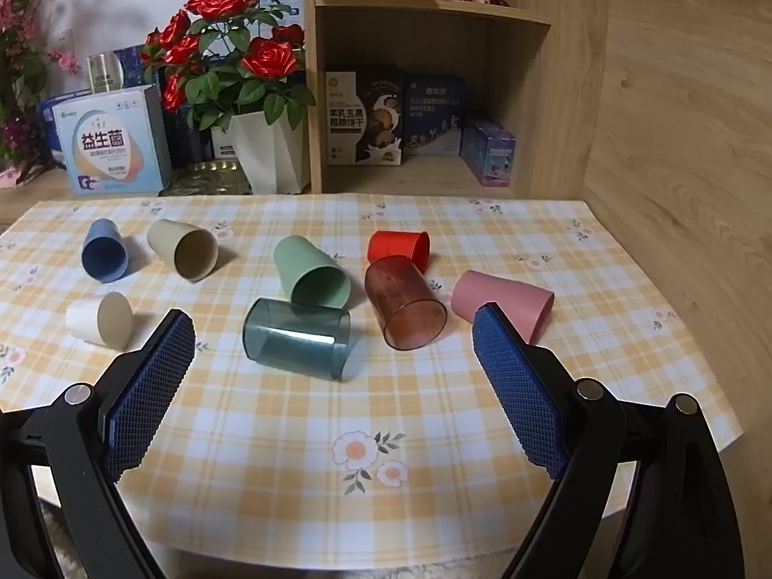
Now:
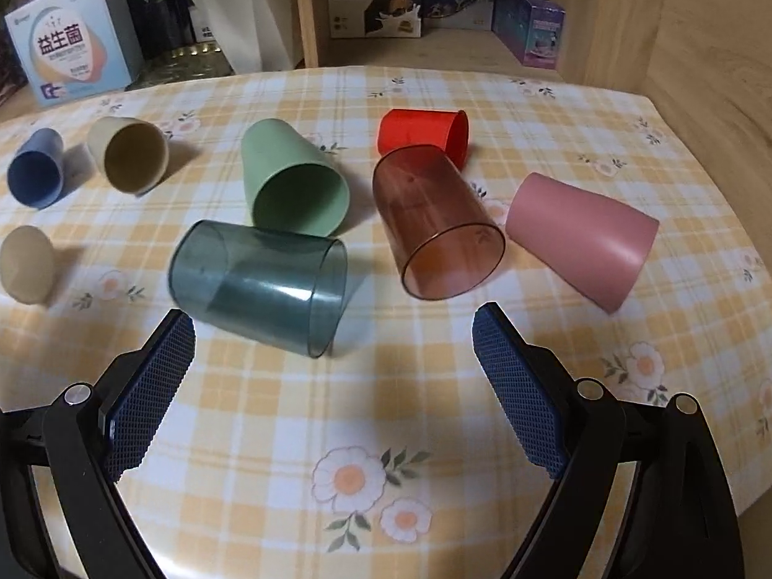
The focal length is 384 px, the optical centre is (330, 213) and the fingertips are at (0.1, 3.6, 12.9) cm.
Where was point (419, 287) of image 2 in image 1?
[395, 343]
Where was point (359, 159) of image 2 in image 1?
[354, 265]
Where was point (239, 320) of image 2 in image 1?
[281, 360]
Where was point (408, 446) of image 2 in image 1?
[391, 430]
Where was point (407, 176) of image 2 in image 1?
[387, 276]
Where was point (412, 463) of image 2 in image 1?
[394, 440]
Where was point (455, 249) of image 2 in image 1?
[418, 321]
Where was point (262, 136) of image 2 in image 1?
[290, 248]
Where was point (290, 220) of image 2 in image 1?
[310, 304]
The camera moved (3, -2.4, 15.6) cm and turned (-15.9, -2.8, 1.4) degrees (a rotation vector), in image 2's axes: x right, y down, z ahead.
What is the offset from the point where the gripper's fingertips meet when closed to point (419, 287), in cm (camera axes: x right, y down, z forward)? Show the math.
Same point in image 1: (395, 343)
Lens distortion: too large to triangulate
Depth by eye: about 24.0 cm
Right of the camera: about 5.8 cm
Down from the camera: about 4.8 cm
Offset = (right, down, depth) - fingertips = (5.8, 4.8, 24.0) - (0.1, 3.6, 12.9) = (5.7, 1.2, 11.1) cm
Between the fingers? no
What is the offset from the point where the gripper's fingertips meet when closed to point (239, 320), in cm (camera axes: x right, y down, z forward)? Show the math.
Same point in image 1: (281, 360)
Lens distortion: too large to triangulate
Depth by eye: about 19.9 cm
Right of the camera: about -4.9 cm
Down from the camera: about 5.8 cm
Offset = (right, down, depth) - fingertips = (-4.9, 5.8, 19.9) - (0.1, 3.6, 12.9) = (-5.0, 2.2, 7.0) cm
Between the fingers? no
